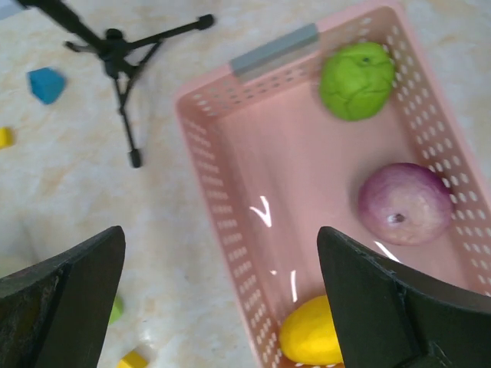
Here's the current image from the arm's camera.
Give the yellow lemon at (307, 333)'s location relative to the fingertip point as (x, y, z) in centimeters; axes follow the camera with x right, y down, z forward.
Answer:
(7.1, 10.7, 13.5)
